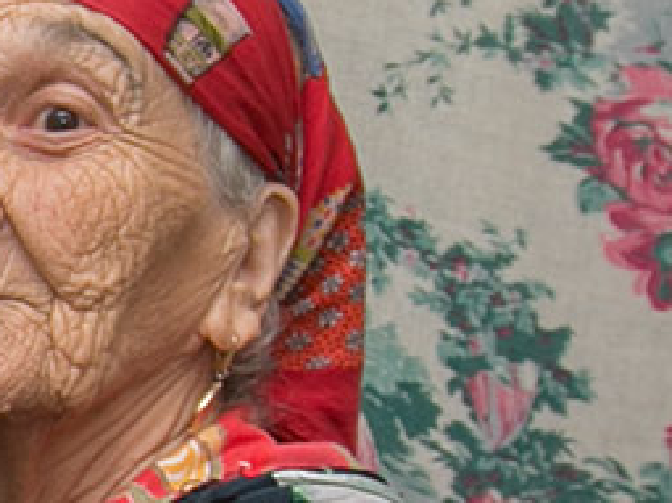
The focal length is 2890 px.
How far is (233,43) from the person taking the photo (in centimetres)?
141

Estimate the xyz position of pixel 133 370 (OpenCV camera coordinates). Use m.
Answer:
(-0.10, 0.06, 1.40)

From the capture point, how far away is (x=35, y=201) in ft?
4.43

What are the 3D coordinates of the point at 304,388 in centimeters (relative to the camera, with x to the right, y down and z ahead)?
(-2, 7, 146)

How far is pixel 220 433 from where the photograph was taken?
1.42m

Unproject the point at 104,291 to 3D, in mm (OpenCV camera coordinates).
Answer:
(-109, 18, 1360)

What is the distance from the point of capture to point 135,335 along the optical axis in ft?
4.54

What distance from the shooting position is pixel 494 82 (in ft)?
6.42

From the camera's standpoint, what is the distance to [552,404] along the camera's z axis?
200 cm

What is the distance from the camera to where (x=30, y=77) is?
53.9 inches

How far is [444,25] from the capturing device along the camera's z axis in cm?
196

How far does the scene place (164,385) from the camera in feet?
4.67
